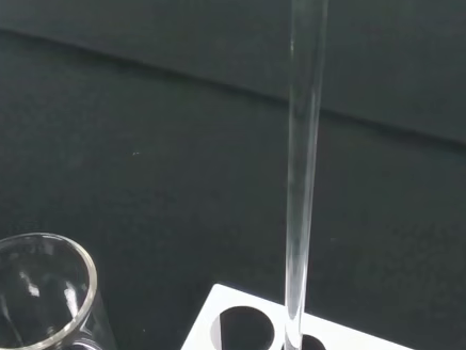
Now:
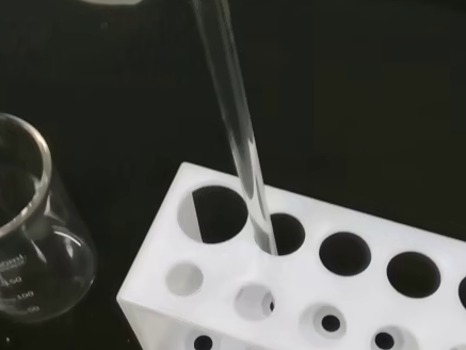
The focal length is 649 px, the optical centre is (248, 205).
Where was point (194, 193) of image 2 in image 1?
[223, 312]
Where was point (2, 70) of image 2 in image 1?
[41, 188]
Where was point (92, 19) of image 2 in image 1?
[126, 145]
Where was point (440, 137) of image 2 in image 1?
[445, 266]
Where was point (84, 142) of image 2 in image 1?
[113, 257]
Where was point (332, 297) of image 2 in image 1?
out of view
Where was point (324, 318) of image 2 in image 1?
out of view
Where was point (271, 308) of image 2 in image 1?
out of view
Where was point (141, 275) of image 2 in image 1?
out of view
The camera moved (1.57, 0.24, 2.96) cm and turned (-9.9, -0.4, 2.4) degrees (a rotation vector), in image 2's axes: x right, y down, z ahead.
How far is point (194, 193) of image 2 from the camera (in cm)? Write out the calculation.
Same point in image 1: (223, 312)
Lens distortion: small
With the camera's turn undone = (223, 312) rotated by (9.9, 0.4, -2.4) degrees = (230, 200)
Parallax in x = 230 - 194 = 36 px
Pixels from centre = 230 - 248 = -18 px
Depth = (focal length * move right - pixels from centre * move ahead) / parallax = (649 * 1.57 - (-18) * 2.96) / 36 = (1018.93 - (-53.28)) / 36 = 1072.21 / 36 = 29.8 cm
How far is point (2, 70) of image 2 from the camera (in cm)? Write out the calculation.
Same point in image 1: (41, 188)
Lens distortion: small
With the camera's turn undone = (41, 188) rotated by (9.9, 0.4, -2.4) degrees = (39, 83)
Parallax in x = 39 - 2 = 37 px
Pixels from centre = 39 - 248 = -209 px
Depth = (focal length * move right - pixels from centre * move ahead) / parallax = (649 * 1.57 - (-209) * 2.96) / 37 = (1018.93 - (-618.64)) / 37 = 1637.57 / 37 = 44.3 cm
